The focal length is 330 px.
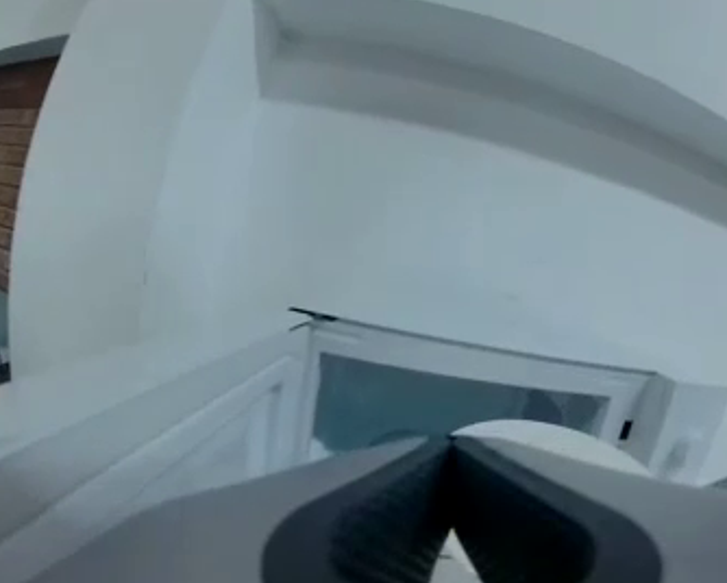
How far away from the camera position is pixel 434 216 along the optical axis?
1.914 feet

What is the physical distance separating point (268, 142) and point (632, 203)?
754 millimetres

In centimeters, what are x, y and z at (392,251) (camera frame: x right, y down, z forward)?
(5.2, -7.4, 60.0)

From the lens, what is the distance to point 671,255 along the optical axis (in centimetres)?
51.5

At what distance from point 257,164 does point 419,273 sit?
1.223ft

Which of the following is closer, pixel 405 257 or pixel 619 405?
pixel 619 405

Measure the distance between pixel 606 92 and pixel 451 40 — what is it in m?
0.316

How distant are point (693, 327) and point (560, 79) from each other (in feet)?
2.142

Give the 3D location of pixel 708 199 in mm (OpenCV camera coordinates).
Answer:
(797, -222, 482)

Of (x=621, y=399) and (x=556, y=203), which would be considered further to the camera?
(x=556, y=203)

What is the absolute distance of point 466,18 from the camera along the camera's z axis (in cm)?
41.1

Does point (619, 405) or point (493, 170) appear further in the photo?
point (493, 170)

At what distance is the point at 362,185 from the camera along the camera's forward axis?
597mm

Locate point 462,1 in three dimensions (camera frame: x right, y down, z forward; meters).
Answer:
(0.126, -0.457, 0.392)

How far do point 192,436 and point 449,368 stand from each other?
19.1cm

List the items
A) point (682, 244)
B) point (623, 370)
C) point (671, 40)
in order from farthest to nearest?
point (682, 244), point (671, 40), point (623, 370)

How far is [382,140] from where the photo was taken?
1.914ft

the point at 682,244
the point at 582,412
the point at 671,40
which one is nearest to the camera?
the point at 582,412

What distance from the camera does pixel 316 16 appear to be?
1.661 feet

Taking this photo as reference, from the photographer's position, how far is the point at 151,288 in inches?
18.52

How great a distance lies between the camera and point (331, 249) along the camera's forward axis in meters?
0.615

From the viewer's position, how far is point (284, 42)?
1.923 ft

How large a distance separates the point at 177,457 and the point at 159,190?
0.421 m
